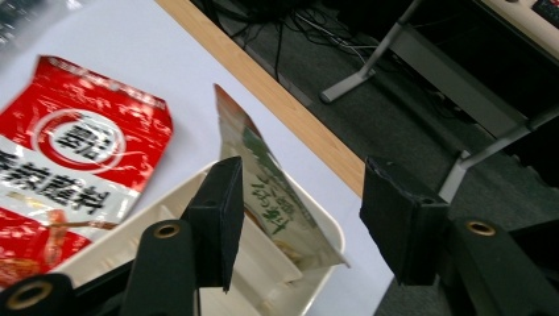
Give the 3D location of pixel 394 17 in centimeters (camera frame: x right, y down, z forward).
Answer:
(73.3, -89.1, 180.6)

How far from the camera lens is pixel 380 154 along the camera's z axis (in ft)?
4.736

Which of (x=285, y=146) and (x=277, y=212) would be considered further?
(x=285, y=146)

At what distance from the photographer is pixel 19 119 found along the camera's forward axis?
282 mm

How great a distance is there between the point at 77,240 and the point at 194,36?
352 millimetres

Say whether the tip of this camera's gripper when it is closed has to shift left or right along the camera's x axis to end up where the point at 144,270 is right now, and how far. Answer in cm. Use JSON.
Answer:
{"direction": "left", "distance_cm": 3.5}

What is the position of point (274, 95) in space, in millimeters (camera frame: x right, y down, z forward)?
(-7, -100, 457)

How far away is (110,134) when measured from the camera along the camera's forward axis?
11.70 inches

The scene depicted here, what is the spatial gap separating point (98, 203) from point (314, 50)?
1645 mm

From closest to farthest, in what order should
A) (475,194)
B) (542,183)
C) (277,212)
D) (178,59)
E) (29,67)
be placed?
(277,212) < (29,67) < (178,59) < (475,194) < (542,183)

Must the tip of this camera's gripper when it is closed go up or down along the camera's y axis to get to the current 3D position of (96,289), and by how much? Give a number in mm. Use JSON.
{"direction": "down", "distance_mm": 21}

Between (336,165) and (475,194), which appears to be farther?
(475,194)

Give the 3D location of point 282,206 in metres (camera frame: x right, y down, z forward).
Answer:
(0.003, 0.036, 0.217)

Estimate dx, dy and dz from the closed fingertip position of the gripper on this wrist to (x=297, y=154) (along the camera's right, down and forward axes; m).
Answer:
(0.016, -0.011, 0.279)

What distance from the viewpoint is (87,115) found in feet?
0.982

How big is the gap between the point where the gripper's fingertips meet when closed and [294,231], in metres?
0.118

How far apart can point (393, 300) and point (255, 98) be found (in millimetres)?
1059

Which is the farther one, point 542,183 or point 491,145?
point 542,183

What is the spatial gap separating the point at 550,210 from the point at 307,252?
2.176 meters

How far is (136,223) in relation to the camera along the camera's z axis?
0.235 meters

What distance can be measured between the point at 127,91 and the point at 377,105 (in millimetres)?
1534

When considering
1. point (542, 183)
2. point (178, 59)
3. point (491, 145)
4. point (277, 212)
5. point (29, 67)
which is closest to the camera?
point (277, 212)

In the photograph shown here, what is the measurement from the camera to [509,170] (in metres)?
1.762

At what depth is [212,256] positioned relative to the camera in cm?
7.3

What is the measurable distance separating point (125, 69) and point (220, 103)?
10.13 inches

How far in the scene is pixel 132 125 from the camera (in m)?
0.303

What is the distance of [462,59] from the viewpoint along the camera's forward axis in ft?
4.990
